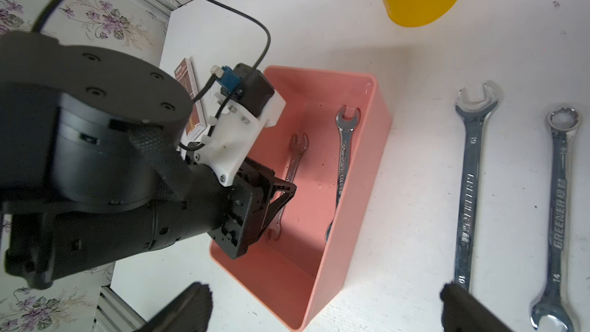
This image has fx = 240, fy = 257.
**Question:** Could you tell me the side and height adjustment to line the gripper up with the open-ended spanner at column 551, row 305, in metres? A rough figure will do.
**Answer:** Right by 0.19 m / down by 0.10 m.

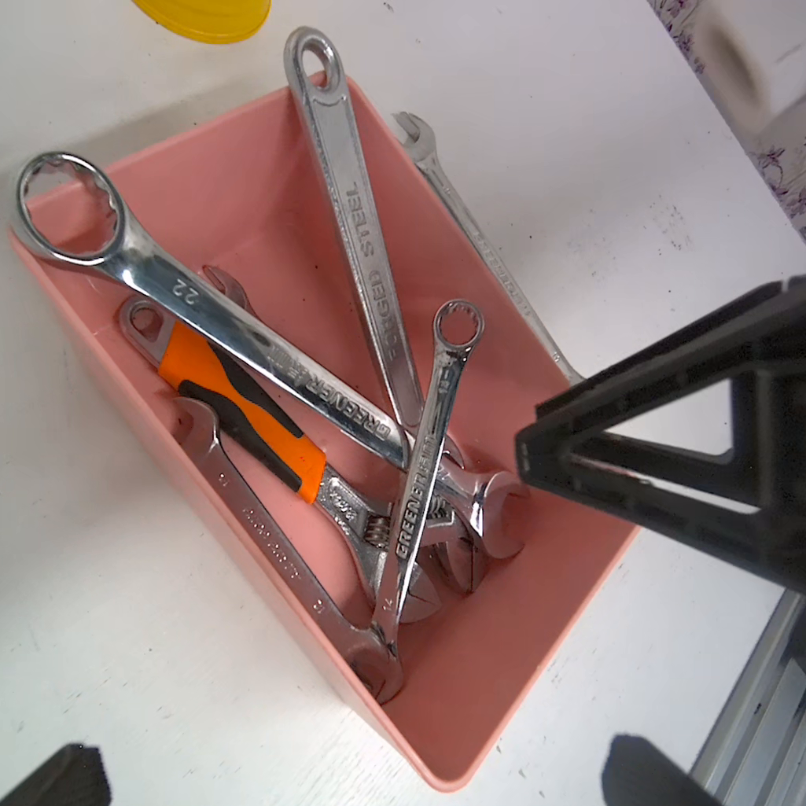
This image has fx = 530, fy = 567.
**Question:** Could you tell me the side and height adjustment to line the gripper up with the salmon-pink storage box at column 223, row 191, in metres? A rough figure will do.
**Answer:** Left by 0.06 m / up by 0.08 m.

